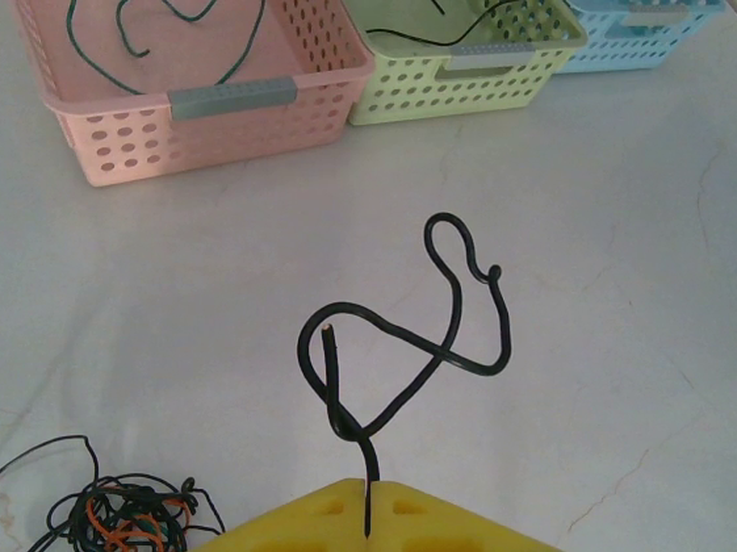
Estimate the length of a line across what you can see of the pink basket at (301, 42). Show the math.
True size ≈ 19.7 cm
Edges: (42, 92), (360, 92)
Size in pixels = 360 - 42 = 318 px
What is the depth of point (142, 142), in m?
0.325
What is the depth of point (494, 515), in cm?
33.1
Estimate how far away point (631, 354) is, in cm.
41.0
